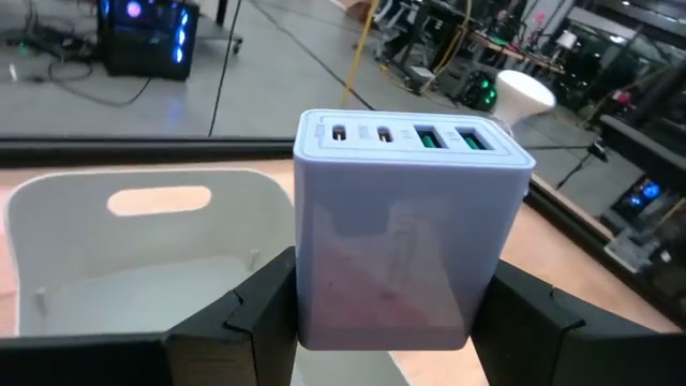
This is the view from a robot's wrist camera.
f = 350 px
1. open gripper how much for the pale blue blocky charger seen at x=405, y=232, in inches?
1.8
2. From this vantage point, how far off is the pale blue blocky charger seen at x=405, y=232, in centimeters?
7.2
